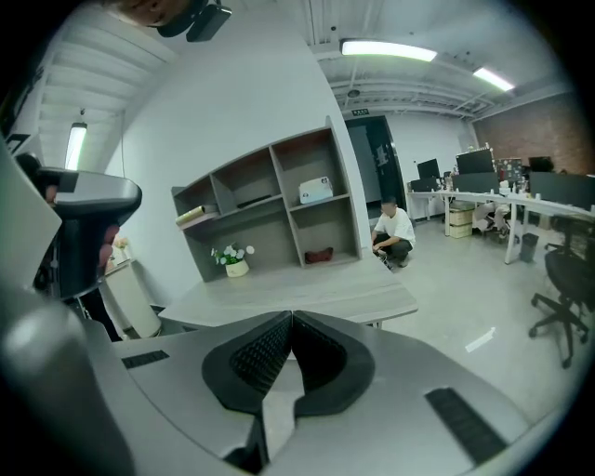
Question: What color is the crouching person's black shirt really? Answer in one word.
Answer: White

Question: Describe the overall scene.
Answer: This is a wide fisheye view of an office, with a dark gripper in the foreground facing a desk with a gray shelf unit. A few items, including a potted plant with white flowers, sit on the desk and shelves. Behind it, a person crouches on the floor near a dark doorway, and there are more desks with monitors and an office chair on the right.

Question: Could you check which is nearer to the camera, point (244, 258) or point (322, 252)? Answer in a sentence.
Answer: Of point (244, 258) and point (322, 252), the camera is closer to point (322, 252).

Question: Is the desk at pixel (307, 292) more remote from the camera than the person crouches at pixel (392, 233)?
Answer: No.

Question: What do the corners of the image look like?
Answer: Dark, from the fisheye lens

